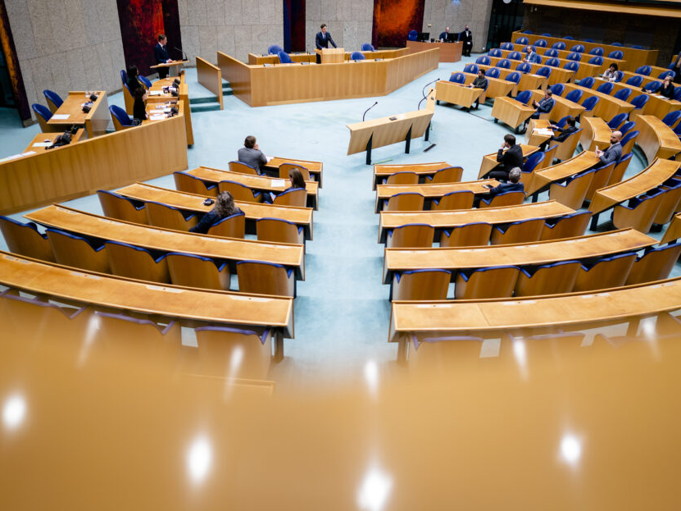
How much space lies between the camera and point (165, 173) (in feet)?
28.1

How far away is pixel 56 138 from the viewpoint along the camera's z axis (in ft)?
24.5

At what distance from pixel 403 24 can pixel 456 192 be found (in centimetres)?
1728

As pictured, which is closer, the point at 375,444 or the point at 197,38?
the point at 375,444

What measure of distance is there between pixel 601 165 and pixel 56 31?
36.3 feet

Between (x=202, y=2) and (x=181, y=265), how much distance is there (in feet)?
43.9

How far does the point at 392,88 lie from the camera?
14.6 meters

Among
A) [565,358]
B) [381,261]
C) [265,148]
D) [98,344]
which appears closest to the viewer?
[565,358]

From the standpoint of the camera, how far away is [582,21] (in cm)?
1846

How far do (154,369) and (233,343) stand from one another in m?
2.90

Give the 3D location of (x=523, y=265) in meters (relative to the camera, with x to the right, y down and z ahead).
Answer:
(1.83, 0.10, 4.76)

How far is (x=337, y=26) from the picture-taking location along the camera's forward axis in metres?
18.3

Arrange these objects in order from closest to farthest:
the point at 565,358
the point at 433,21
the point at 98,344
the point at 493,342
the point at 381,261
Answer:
the point at 565,358, the point at 98,344, the point at 493,342, the point at 381,261, the point at 433,21

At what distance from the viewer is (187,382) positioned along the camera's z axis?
78 cm

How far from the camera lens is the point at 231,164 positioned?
745 cm

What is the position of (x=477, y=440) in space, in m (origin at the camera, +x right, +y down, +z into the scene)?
(0.19, 0.25, 0.65)

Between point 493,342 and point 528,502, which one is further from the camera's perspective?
point 493,342

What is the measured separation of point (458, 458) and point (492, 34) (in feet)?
81.2

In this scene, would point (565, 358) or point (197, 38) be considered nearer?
point (565, 358)

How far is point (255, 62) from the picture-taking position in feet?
45.2

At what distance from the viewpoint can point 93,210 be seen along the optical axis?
6945mm

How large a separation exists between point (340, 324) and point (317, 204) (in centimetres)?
281

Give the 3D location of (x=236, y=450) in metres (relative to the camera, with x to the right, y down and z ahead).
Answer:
(-0.14, 0.26, 0.66)
